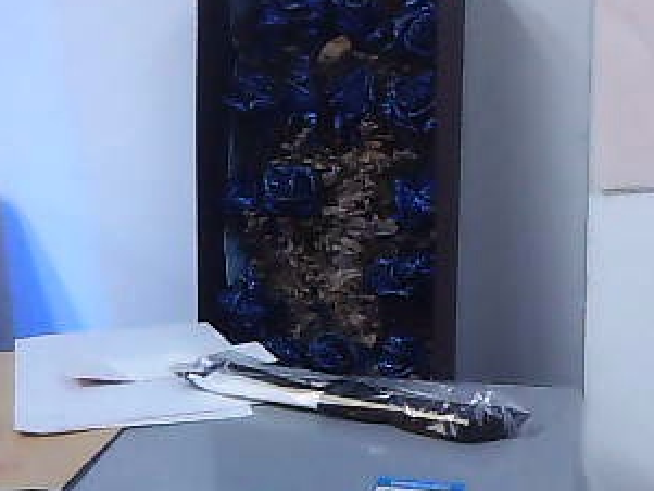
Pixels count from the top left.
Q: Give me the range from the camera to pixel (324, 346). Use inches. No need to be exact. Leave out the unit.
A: 32
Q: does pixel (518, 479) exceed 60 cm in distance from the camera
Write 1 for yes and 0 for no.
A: 0
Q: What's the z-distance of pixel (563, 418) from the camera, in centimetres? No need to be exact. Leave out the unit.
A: 58
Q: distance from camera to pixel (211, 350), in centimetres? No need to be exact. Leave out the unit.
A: 72
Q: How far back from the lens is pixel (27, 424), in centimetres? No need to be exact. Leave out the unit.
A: 59
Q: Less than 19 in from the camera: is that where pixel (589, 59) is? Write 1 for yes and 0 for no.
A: 0
